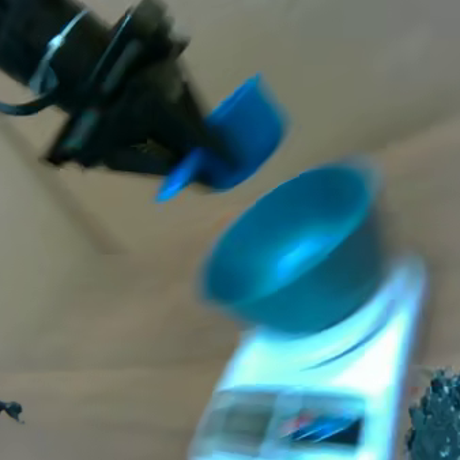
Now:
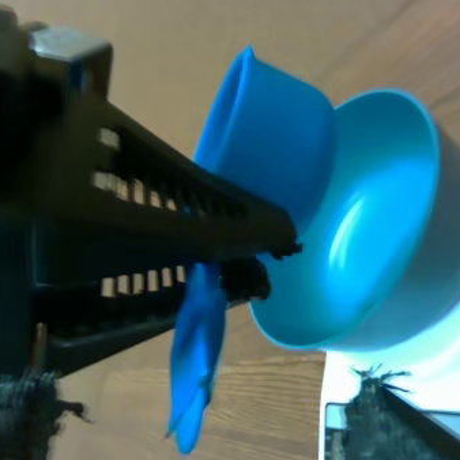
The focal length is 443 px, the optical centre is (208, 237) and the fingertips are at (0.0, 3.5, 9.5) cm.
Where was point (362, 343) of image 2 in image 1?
[266, 317]
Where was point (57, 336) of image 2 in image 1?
[116, 145]
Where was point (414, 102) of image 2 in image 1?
[359, 176]
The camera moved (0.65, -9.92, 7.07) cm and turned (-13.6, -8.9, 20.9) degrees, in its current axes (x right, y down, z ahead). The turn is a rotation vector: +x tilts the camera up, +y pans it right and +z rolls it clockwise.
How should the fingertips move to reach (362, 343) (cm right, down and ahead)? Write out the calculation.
Same point in image 1: (266, 317)
Lens distortion: small
With the camera's turn undone = (266, 317) rotated by (13.6, 8.9, -20.9) degrees = (342, 175)
Shift in y = 175 - 343 = -168 px
Pixels from centre = 175 - 237 = -62 px
Depth = (focal length * move down - pixels from centre * move ahead) / shift = (443 * (-9.92) - (-62) * 7.07) / (-168) = (-4394.56 - (-438.34)) / (-168) = -3956.22 / (-168) = 23.5 cm
Right of the camera = (x - centre x) * depth / focal length = (362 - 208) * 23.5 / 443 = 8.2 cm
Down from the camera = (y - centre y) * depth / focal length = (343 - 237) * 23.5 / 443 = 5.6 cm
Offset = (right, down, depth) - fingertips = (8.2, 5.6, 23.5) - (0.0, 3.5, 9.5) = (8.2, 2.1, 14.0) cm
Would the fingertips close on that exact spot? no
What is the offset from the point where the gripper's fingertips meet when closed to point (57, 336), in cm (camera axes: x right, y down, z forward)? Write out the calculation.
Same point in image 1: (116, 145)
Lens distortion: small
With the camera's turn undone = (116, 145) rotated by (13.6, 8.9, -20.9) degrees = (134, 63)
Shift in y = 63 - 336 = -273 px
Pixels from centre = 63 - 237 = -174 px
Depth = (focal length * move down - pixels from centre * move ahead) / shift = (443 * (-9.92) - (-174) * 7.07) / (-273) = (-4394.56 - (-1230.18)) / (-273) = -3164.38 / (-273) = 11.6 cm
Right of the camera = (x - centre x) * depth / focal length = (57 - 208) * 11.6 / 443 = -4.0 cm
Down from the camera = (y - centre y) * depth / focal length = (336 - 237) * 11.6 / 443 = 2.6 cm
Offset = (right, down, depth) - fingertips = (-4.0, 2.6, 11.6) - (0.0, 3.5, 9.5) = (-4.0, -0.9, 2.1) cm
Would the fingertips close on that exact spot? no
